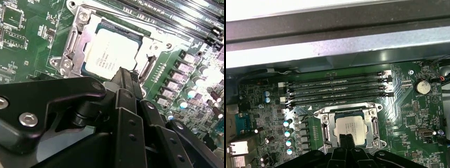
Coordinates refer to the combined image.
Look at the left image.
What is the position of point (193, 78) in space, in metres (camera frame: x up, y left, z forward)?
(0.005, -0.082, 0.209)

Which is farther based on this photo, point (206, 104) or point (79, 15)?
point (206, 104)

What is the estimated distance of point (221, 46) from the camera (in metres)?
0.18

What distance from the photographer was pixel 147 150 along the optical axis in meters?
0.09

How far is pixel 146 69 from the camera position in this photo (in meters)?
0.20

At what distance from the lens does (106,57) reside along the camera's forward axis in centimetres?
18.9

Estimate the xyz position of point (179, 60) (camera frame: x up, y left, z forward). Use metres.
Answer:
(0.023, -0.065, 0.201)

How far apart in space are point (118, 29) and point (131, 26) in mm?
12

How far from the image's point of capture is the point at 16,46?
191 millimetres

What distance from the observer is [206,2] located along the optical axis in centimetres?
17.5

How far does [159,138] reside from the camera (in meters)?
0.09

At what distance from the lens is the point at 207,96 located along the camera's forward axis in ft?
0.72

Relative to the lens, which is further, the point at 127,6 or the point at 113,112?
the point at 127,6

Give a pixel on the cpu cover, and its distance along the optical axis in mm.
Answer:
(79, 22), 178 mm

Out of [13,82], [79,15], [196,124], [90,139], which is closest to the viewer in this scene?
[90,139]

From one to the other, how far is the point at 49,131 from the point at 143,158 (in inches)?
1.78

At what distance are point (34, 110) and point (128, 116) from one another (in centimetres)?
4.1

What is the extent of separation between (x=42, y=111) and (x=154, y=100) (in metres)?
0.16
